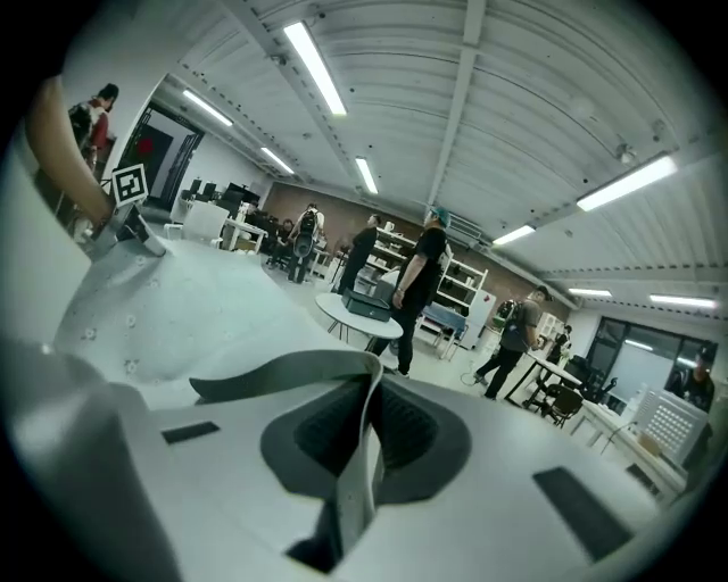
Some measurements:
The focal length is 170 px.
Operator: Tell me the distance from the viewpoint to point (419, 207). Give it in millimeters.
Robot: 4160 mm.
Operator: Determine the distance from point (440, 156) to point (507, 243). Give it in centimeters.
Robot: 298.3 cm.
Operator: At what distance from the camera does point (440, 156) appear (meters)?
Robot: 1.901 m.
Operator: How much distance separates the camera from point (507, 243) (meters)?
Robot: 3.497 m.
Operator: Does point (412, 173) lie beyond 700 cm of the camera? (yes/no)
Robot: No.
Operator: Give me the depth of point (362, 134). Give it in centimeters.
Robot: 225.3 cm.
